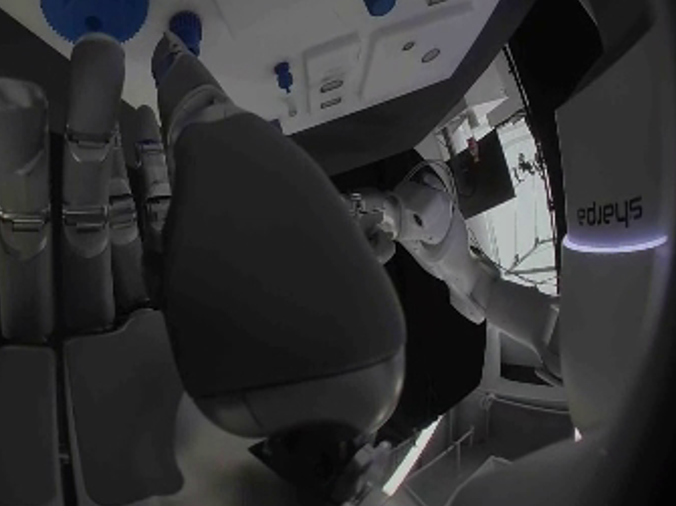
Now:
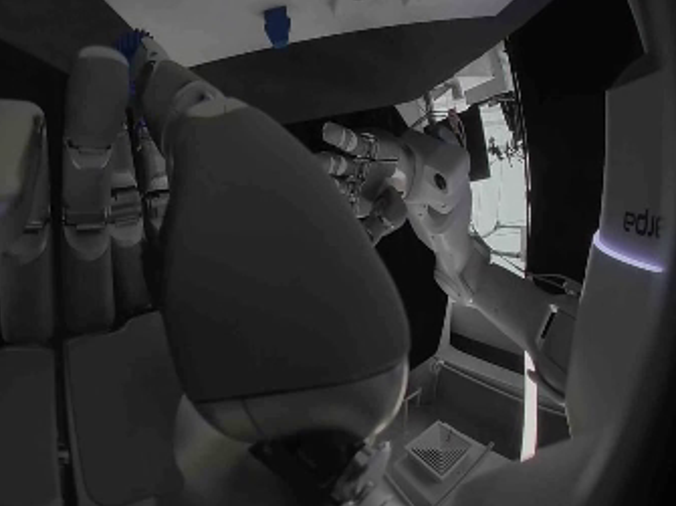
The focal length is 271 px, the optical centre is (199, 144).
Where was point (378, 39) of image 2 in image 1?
[355, 118]
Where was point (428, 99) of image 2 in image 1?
[446, 134]
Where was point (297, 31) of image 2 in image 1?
[291, 128]
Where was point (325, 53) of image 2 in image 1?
[317, 135]
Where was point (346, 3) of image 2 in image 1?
[317, 111]
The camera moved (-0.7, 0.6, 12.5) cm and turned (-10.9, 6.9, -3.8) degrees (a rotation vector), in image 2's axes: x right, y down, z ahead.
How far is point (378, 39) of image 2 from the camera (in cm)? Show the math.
Match in image 1: (355, 118)
Lens distortion: too large to triangulate
Depth by eye ≈ 25.7 cm
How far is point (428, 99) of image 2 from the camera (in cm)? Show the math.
Match in image 1: (446, 134)
Lens distortion: too large to triangulate
Depth by eye ≈ 121.5 cm
